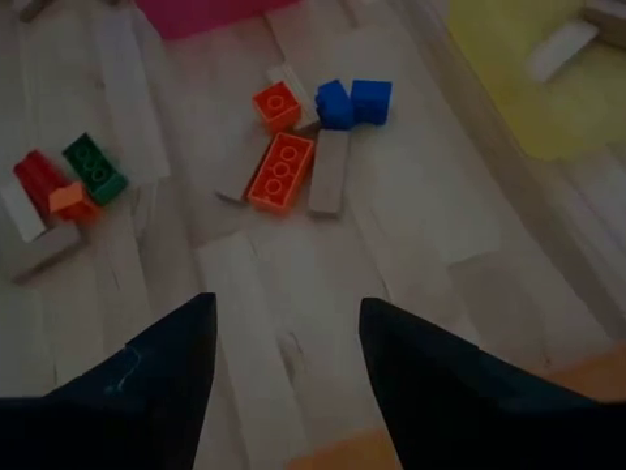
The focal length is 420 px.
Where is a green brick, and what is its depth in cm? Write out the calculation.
Position in the image: (106, 182)
Edge pixels: (82, 180), (106, 159)
Size in the image = √((106 - 82)² + (180 - 159)²) = 32 px
True size ≈ 3.0 cm
Distance from the camera = focal length · true size / size in the image = 420 · 3.0 / 32 = 39.4 cm
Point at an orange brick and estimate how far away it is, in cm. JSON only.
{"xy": [284, 167], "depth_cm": 35.1}
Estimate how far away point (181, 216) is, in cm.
37.6
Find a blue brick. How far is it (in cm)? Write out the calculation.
Position in the image: (334, 105)
Edge pixels: (325, 83), (343, 130)
Size in the image = √((343 - 325)² + (130 - 83)²) = 50 px
True size ≈ 4.1 cm
Distance from the camera = focal length · true size / size in the image = 420 · 4.1 / 50 = 34.4 cm
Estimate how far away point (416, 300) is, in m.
0.314
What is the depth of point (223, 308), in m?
0.340
